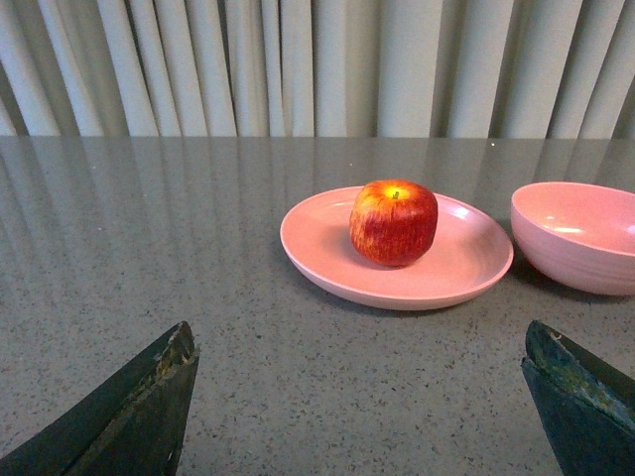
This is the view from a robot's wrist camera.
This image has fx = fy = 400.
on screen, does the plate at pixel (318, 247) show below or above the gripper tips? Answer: Above
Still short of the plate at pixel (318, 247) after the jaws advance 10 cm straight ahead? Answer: Yes
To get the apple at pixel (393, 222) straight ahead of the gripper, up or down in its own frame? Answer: Down
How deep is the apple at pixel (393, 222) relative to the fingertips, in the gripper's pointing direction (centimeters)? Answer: 18.5 cm
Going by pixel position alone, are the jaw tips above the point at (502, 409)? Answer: Yes
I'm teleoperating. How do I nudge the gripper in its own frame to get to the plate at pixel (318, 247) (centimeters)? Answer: Left 0.7 cm, down 11.1 cm, forward 22.9 cm
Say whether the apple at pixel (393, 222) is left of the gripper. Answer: No
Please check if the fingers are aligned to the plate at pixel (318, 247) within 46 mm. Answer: No
